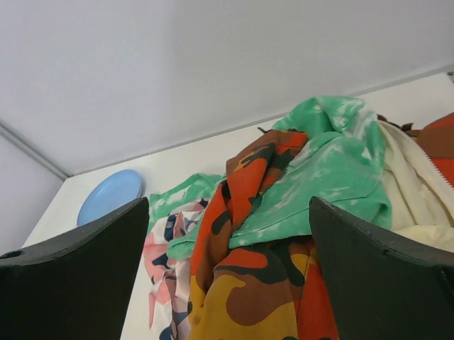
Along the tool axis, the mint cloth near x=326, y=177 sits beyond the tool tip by 9.2 cm.
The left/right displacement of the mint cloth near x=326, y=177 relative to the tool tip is 9.9 cm to the right.
